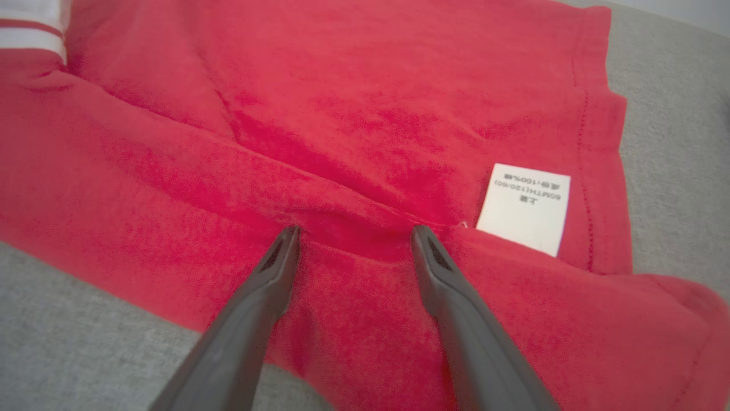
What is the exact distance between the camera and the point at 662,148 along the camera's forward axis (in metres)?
0.12

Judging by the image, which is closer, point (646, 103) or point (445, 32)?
point (646, 103)

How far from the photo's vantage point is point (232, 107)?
0.476ft

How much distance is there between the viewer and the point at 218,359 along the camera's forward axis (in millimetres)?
60

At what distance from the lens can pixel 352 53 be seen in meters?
0.16

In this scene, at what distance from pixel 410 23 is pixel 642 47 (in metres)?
0.14

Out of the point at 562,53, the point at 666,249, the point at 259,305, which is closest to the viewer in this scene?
the point at 259,305

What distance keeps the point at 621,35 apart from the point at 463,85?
0.11 metres

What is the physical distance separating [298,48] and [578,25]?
175mm

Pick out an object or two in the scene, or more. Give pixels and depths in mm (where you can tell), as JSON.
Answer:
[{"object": "garment", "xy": [342, 103], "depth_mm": 148}, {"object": "white label", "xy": [525, 209]}]

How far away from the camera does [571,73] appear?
15.6 cm

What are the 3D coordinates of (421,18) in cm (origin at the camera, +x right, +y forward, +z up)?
(3.6, 17.1, 13.0)

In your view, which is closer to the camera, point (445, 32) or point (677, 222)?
point (677, 222)

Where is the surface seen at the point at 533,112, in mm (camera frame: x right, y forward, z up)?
(89, 145, 60)

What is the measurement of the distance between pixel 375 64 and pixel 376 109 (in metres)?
0.03

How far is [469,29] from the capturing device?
6.75 inches

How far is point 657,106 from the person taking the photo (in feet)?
0.44

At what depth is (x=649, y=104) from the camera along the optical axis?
0.437 ft
